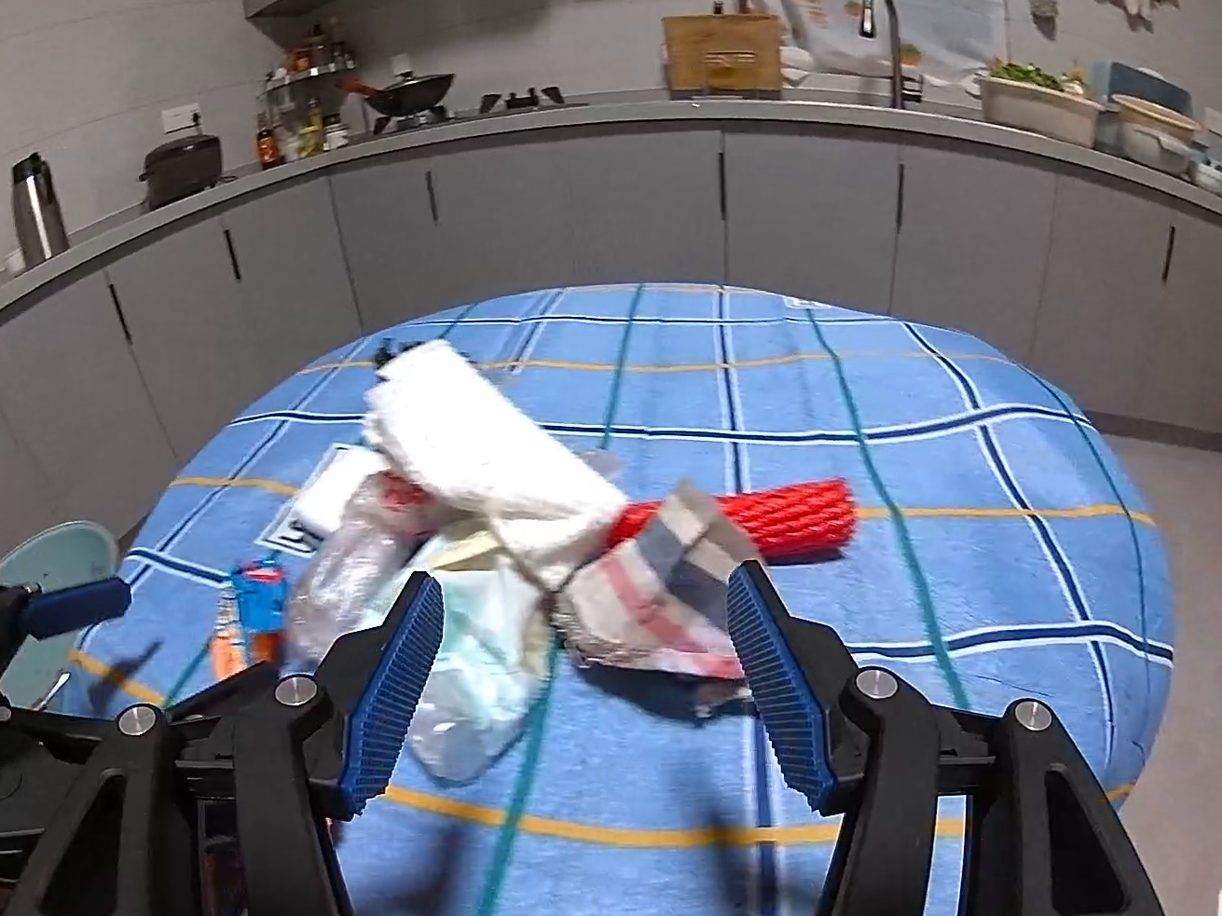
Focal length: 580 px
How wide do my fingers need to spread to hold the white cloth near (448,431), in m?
0.046 meters, roughly.

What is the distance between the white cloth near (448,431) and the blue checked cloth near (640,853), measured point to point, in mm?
Close to 163 millimeters.

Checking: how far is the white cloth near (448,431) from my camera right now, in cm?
Depth: 21.7 centimeters.

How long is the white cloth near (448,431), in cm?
Roughly 11.1 centimeters at its longest.

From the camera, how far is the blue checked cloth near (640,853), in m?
It's about 0.136 meters away.

